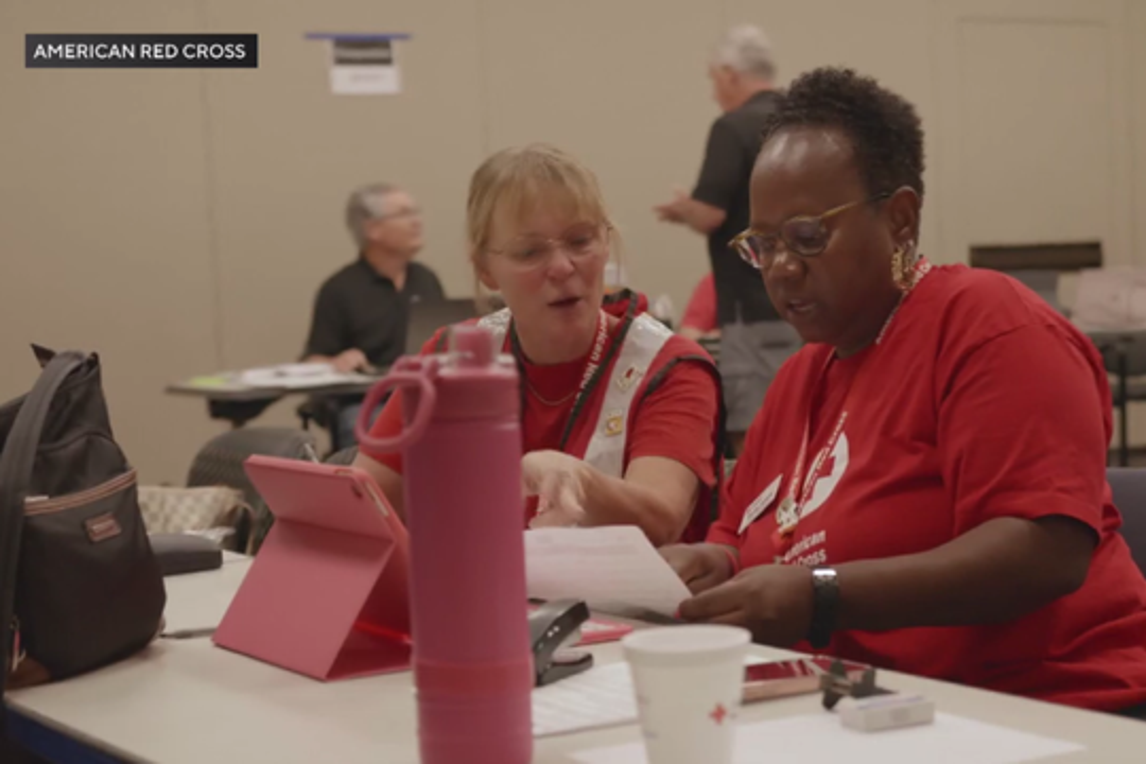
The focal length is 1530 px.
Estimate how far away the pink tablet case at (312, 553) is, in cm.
159.6
